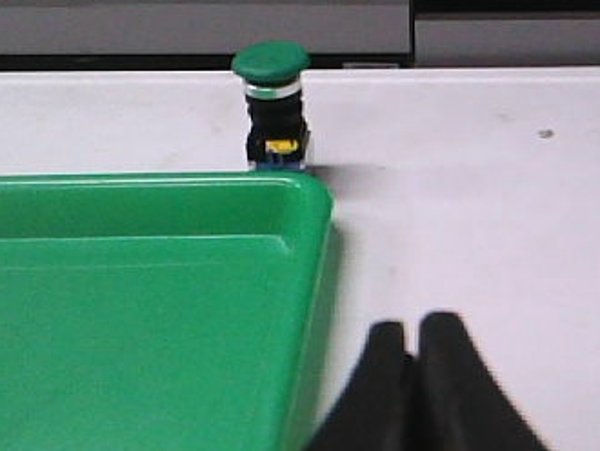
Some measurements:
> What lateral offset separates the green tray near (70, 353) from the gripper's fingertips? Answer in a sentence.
Compared with the fingertips, the green tray sits off to the side by 14.5 centimeters left.
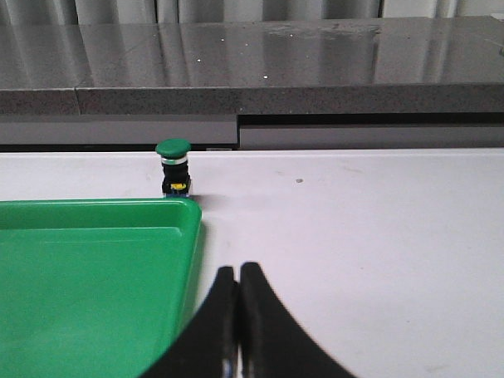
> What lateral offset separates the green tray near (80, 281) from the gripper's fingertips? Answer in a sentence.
Compared with the fingertips, the green tray sits off to the side by 14.5 centimeters left.
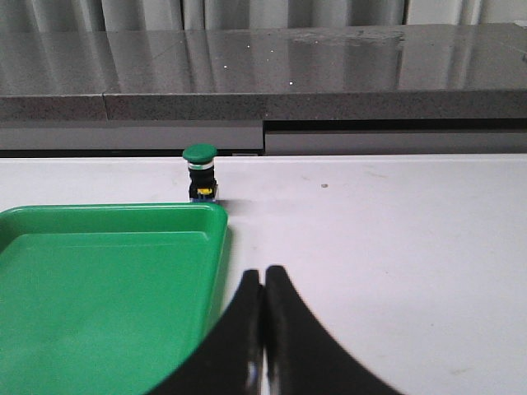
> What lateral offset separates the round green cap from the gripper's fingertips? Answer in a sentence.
Compared with the fingertips, the round green cap sits off to the side by 7.2 centimeters left.
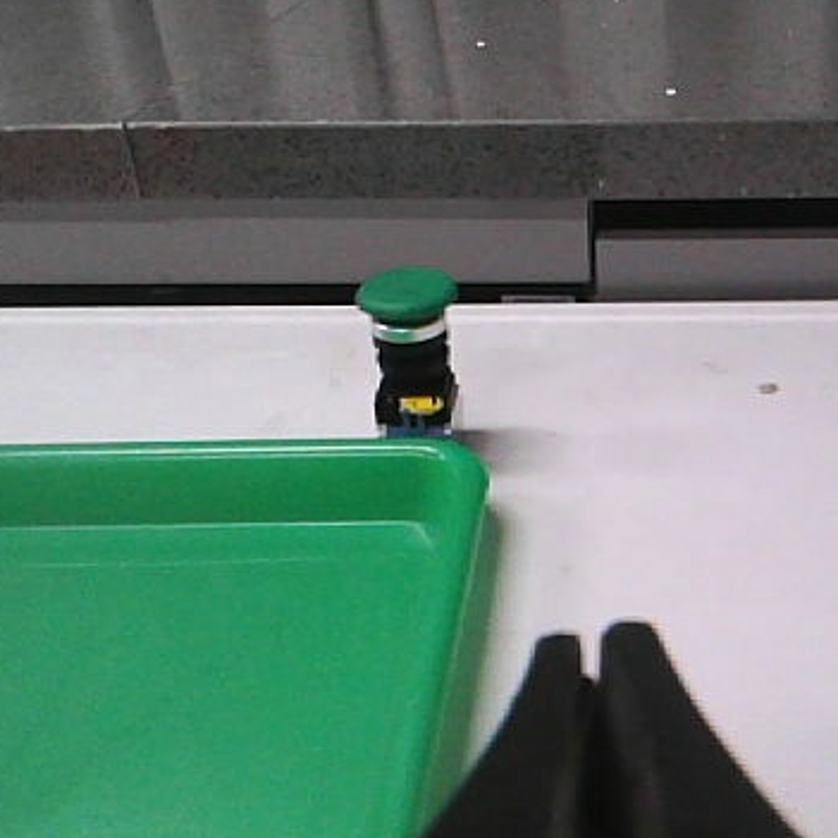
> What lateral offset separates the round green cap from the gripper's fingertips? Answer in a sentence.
Compared with the fingertips, the round green cap sits off to the side by 7.1 centimeters left.
